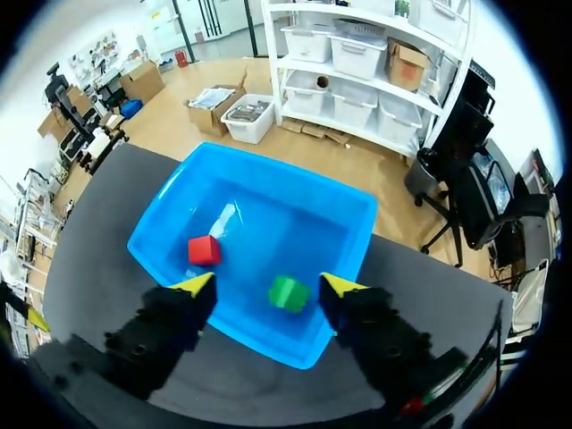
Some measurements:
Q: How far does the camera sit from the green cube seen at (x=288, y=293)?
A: Around 16.5 cm
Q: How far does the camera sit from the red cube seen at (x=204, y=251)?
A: Around 19.8 cm
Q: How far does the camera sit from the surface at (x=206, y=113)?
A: Around 125.6 cm
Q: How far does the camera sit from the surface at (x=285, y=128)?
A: Around 138.5 cm
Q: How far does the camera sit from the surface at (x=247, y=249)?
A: Around 22.5 cm
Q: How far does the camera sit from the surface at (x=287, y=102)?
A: Around 125.8 cm
